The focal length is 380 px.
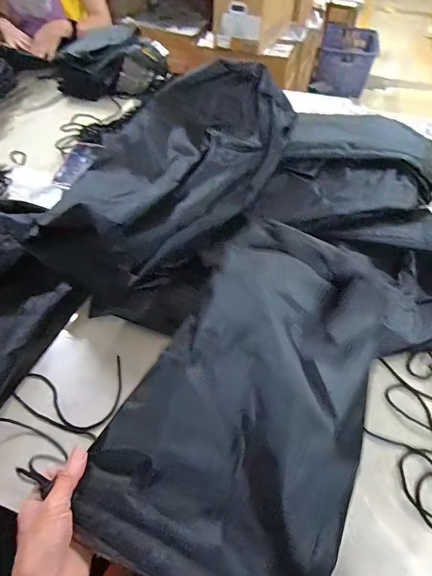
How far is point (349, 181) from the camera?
61.4 centimetres

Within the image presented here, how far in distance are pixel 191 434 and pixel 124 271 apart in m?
0.260

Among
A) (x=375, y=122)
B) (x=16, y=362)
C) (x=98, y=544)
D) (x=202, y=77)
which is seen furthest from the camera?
(x=375, y=122)

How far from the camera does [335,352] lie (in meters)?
0.406

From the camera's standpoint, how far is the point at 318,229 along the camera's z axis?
60.0 centimetres

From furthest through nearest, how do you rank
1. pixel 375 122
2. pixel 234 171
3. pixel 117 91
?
1. pixel 117 91
2. pixel 375 122
3. pixel 234 171

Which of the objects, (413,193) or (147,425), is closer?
(147,425)

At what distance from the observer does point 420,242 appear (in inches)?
22.52

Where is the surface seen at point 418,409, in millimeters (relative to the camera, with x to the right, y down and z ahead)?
(255, 154, 478)

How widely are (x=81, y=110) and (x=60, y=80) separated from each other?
0.099 m

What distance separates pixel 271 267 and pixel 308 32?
2.427m

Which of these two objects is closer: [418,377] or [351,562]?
[351,562]

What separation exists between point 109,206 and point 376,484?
47.0 cm

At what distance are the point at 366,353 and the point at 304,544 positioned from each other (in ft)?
0.652

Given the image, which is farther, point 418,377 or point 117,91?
point 117,91

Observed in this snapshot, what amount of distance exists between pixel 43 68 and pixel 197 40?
4.516ft

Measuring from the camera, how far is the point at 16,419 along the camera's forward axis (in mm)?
460

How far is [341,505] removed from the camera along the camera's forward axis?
0.357 metres

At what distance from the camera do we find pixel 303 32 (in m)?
2.358

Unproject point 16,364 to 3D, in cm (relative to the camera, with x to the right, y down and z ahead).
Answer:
(-26.7, 10.3, 50.1)

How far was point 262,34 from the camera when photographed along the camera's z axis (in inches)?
81.93

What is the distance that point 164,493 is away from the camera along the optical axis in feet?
1.111

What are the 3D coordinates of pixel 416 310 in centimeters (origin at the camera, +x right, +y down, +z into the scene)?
(29.9, 3.5, 57.6)
